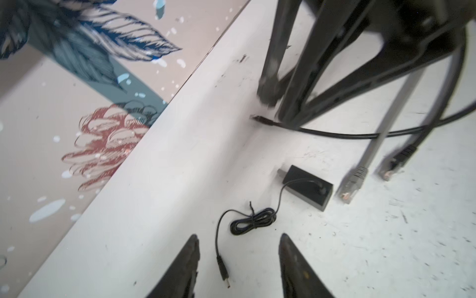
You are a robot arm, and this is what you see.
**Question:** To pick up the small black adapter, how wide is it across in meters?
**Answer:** 0.029

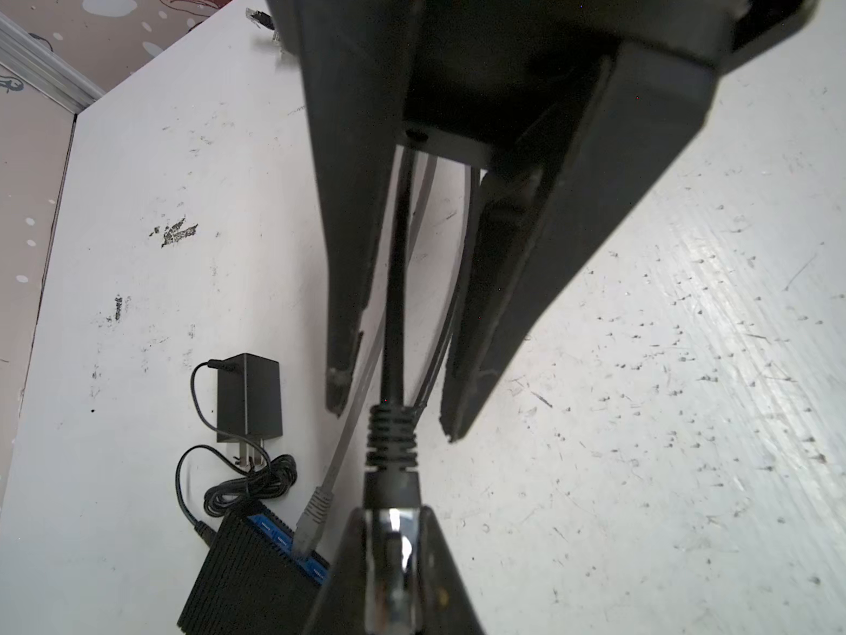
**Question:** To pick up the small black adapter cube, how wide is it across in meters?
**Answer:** 0.039

